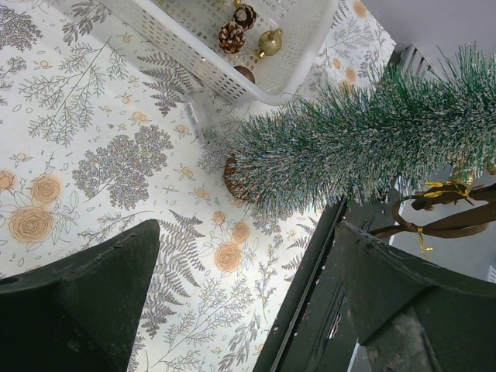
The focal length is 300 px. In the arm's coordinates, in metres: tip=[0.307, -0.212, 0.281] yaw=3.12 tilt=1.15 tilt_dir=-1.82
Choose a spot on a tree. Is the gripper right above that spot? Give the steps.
Tree: pixel (305, 154)
Where the gripper would land: (151, 246)
Offset right in the picture ≈ 0.114 m
Offset up in the picture ≈ 0.087 m
Picture right, in the arm's axes = (cos(yaw), sin(yaw)) = (cos(3.12), sin(3.12)) = (-1.000, 0.022)
Picture up, in the arm's axes = (-sin(yaw), cos(yaw)) = (-0.022, -1.000)
Move = offset right × picture right + offset up × picture up = 0.114 × (-1.000, 0.022) + 0.087 × (-0.022, -1.000) = (-0.116, -0.084) m
New position = tip + move = (0.307, -0.212) + (-0.116, -0.084) = (0.191, -0.296) m
Distance to move = √((-0.116)² + (-0.084)²) = 0.143 m
Lined up (within 0.02 m)? 0.143 ≥ 0.02, so no
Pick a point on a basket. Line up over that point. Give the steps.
Basket: pixel (195, 27)
Where the gripper would land: (151, 246)
Offset right in the picture ≈ 0.036 m
Offset up in the picture ≈ 0.332 m
Picture right, in the arm's axes = (cos(yaw), sin(yaw)) = (cos(3.12), sin(3.12)) = (-1.000, 0.022)
Picture up, in the arm's axes = (-sin(yaw), cos(yaw)) = (-0.022, -1.000)
Move = offset right × picture right + offset up × picture up = 0.036 × (-1.000, 0.022) + 0.332 × (-0.022, -1.000) = (-0.043, -0.331) m
New position = tip + move = (0.307, -0.212) + (-0.043, -0.331) = (0.264, -0.543) m
Distance to move = √((-0.043)² + (-0.331)²) = 0.334 m
Already lined up (within 0.02 m)? 0.334 ≥ 0.02, so no
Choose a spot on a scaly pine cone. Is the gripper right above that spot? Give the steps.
Scaly pine cone: pixel (231, 34)
Where the gripper would land: (151, 246)
Offset right in the picture ≈ 0.079 m
Offset up in the picture ≈ 0.306 m
Picture right, in the arm's axes = (cos(yaw), sin(yaw)) = (cos(3.12), sin(3.12)) = (-1.000, 0.022)
Picture up, in the arm's axes = (-sin(yaw), cos(yaw)) = (-0.022, -1.000)
Move = offset right × picture right + offset up × picture up = 0.079 × (-1.000, 0.022) + 0.306 × (-0.022, -1.000) = (-0.086, -0.304) m
New position = tip + move = (0.307, -0.212) + (-0.086, -0.304) = (0.221, -0.516) m
Distance to move = √((-0.086)² + (-0.304)²) = 0.316 m
Lined up (within 0.02 m)? 0.316 ≥ 0.02, so no
